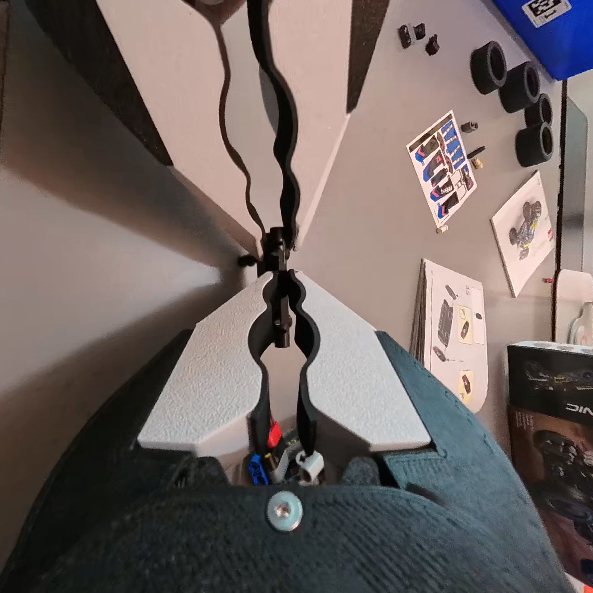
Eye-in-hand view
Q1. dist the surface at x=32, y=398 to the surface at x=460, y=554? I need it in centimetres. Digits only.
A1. 15.2

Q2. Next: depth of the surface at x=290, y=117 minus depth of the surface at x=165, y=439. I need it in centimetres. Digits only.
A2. 3.9

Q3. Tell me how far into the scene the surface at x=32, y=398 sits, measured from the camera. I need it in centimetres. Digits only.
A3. 11.9

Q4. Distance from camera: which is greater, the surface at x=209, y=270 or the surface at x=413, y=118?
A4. surface at x=413, y=118

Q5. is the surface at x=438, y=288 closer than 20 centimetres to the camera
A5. no

